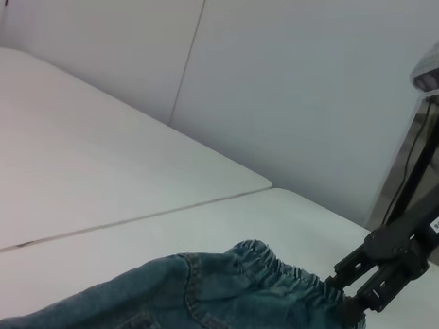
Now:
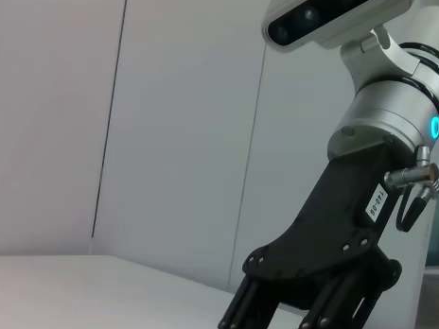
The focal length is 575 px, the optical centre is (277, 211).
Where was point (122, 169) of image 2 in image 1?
out of view
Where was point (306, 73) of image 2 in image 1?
out of view
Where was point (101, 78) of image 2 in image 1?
out of view
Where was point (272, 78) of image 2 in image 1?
out of view
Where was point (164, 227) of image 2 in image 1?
[95, 30]
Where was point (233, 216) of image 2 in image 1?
[186, 36]
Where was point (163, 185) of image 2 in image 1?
out of view
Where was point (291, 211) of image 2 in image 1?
[262, 46]
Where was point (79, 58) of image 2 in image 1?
out of view
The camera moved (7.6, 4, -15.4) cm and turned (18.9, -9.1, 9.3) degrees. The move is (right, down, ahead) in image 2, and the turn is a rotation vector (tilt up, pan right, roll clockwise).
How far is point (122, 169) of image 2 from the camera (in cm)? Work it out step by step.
Same point in image 1: out of view, so can't triangulate
Depth ≈ 129.9 cm
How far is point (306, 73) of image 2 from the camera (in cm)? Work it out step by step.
Same point in image 1: out of view, so can't triangulate
Depth ≈ 105.8 cm
